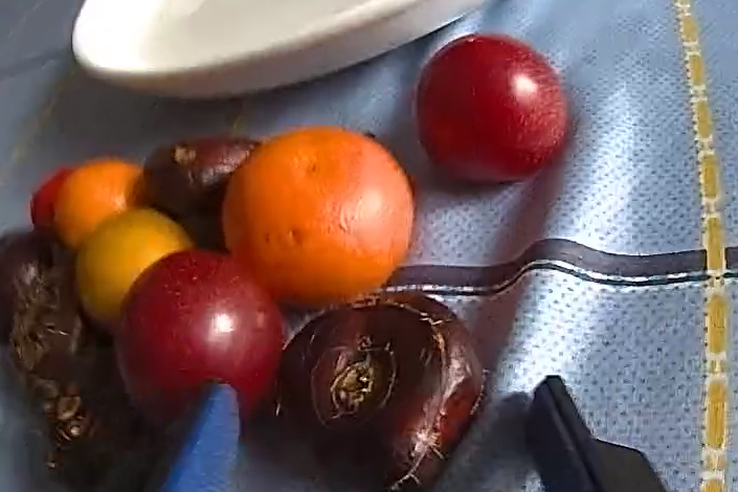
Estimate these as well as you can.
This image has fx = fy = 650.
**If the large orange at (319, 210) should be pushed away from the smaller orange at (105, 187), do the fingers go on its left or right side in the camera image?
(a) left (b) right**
(a) left

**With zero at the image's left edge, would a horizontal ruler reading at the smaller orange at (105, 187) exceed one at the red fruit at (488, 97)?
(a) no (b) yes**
(a) no

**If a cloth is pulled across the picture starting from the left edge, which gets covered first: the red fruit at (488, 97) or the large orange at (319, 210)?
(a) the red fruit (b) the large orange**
(b) the large orange

